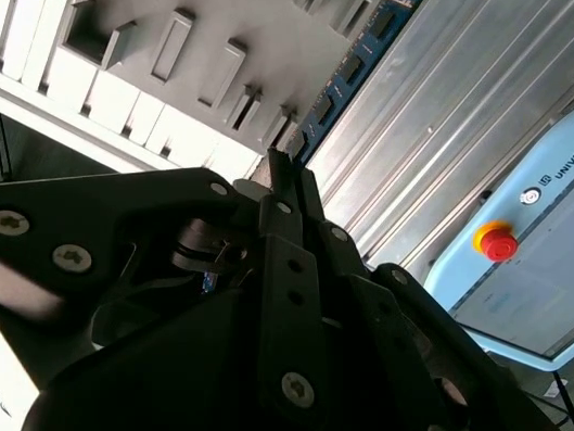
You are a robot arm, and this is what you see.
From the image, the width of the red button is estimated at 1.0 in.
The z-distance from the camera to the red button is 14.9 in.
